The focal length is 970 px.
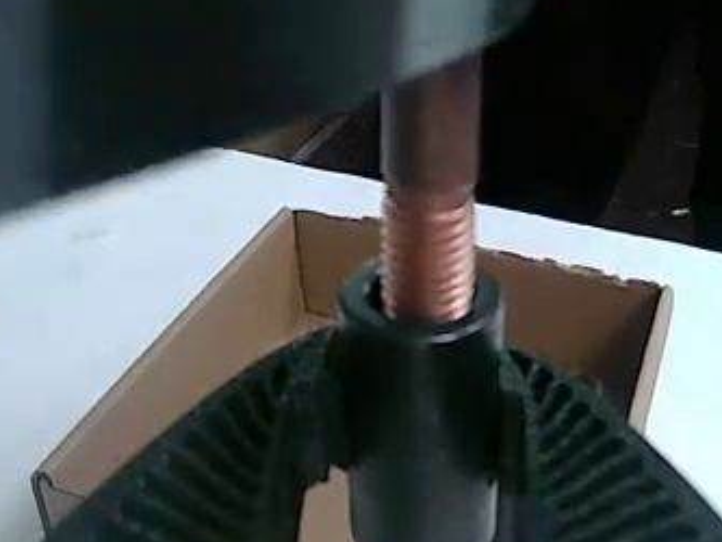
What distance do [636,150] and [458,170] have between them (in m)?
0.92

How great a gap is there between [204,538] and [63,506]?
0.658ft

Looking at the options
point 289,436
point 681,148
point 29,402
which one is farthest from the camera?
point 681,148

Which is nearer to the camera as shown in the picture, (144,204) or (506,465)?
(506,465)

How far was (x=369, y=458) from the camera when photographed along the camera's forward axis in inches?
5.10

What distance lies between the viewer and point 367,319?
4.77 inches

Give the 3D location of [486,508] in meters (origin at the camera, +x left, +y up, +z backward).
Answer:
(-0.017, -0.033, -0.135)

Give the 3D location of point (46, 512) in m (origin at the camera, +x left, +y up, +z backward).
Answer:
(0.086, -0.066, -0.284)

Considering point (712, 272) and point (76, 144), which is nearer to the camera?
point (76, 144)

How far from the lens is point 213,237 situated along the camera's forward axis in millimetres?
475

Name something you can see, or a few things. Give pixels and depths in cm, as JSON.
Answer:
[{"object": "short black sleeve", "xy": [428, 491], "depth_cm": 12.9}, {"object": "cardboard box", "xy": [616, 328], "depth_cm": 36.5}]

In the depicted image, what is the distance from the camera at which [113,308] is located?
428 millimetres

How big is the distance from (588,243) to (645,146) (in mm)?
559

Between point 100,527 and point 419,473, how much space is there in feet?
0.14

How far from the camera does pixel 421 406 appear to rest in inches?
4.80

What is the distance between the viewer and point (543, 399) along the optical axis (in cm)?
11.8

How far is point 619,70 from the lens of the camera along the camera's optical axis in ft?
3.00

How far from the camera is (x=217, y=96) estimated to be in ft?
0.21
